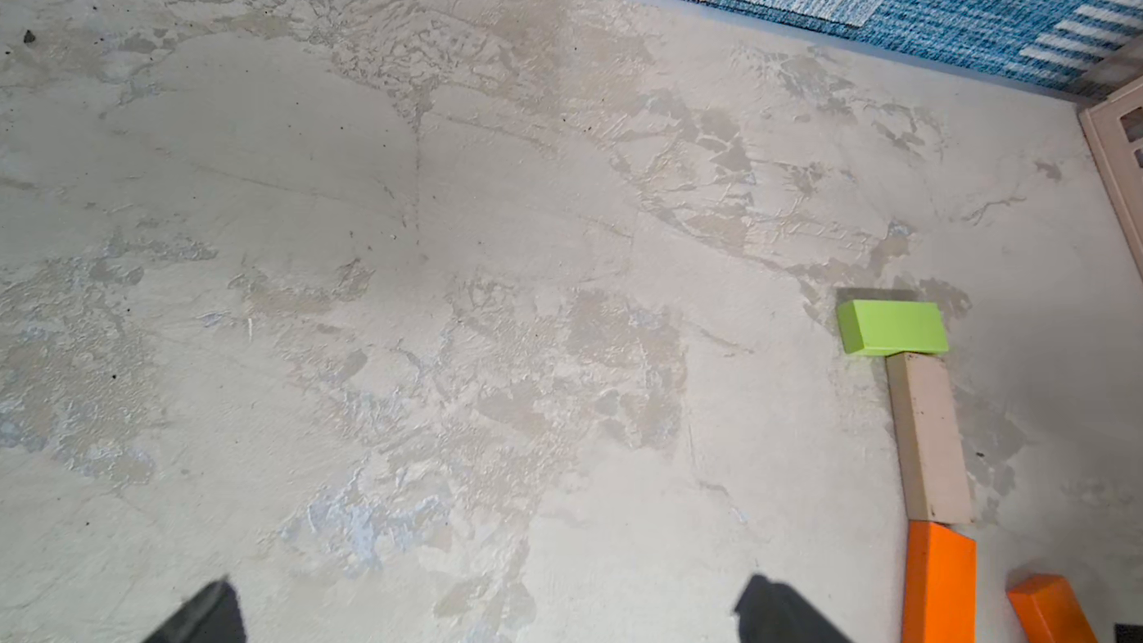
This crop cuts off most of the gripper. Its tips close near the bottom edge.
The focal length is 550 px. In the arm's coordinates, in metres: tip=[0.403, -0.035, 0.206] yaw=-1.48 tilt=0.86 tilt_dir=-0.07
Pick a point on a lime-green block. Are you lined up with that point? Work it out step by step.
Lime-green block: at (887, 328)
Going straight down, the gripper lands at: (443, 564)
Offset right in the picture ≈ 0.260 m
Offset up in the picture ≈ 0.120 m
Picture right, in the arm's axes = (cos(yaw), sin(yaw)) = (cos(-1.48), sin(-1.48)) = (0.091, -0.996)
Picture up, in the arm's axes = (-sin(yaw), cos(yaw)) = (0.996, 0.091)
Move = offset right × picture right + offset up × picture up = 0.260 × (0.091, -0.996) + 0.120 × (0.996, 0.091) = (0.143, -0.248) m
Goal = tip + move = (0.403, -0.035) + (0.143, -0.248) = (0.546, -0.283) m
Distance to move = √(0.143² + (-0.248)²) = 0.286 m
Lined up (within 0.02 m)? 0.286 ≥ 0.02, so no
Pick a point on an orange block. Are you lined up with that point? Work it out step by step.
Orange block: at (941, 553)
Going straight down, the gripper lands at: (443, 564)
Offset right in the picture ≈ 0.267 m
Offset up in the picture ≈ 0.003 m
Picture right, in the arm's axes = (cos(yaw), sin(yaw)) = (cos(-1.48), sin(-1.48)) = (0.091, -0.996)
Picture up, in the arm's axes = (-sin(yaw), cos(yaw)) = (0.996, 0.091)
Move = offset right × picture right + offset up × picture up = 0.267 × (0.091, -0.996) + 0.003 × (0.996, 0.091) = (0.027, -0.266) m
Goal = tip + move = (0.403, -0.035) + (0.027, -0.266) = (0.430, -0.301) m
Distance to move = √(0.027² + (-0.266)²) = 0.267 m
Lined up (within 0.02 m)? 0.267 ≥ 0.02, so no
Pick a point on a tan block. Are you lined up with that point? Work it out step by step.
Tan block: at (936, 488)
Going straight down, the gripper lands at: (443, 564)
Offset right in the picture ≈ 0.273 m
Offset up in the picture ≈ 0.034 m
Picture right, in the arm's axes = (cos(yaw), sin(yaw)) = (cos(-1.48), sin(-1.48)) = (0.091, -0.996)
Picture up, in the arm's axes = (-sin(yaw), cos(yaw)) = (0.996, 0.091)
Move = offset right × picture right + offset up × picture up = 0.273 × (0.091, -0.996) + 0.034 × (0.996, 0.091) = (0.059, -0.269) m
Goal = tip + move = (0.403, -0.035) + (0.059, -0.269) = (0.462, -0.304) m
Distance to move = √(0.059² + (-0.269)²) = 0.275 m
Lined up (within 0.02 m)? 0.275 ≥ 0.02, so no
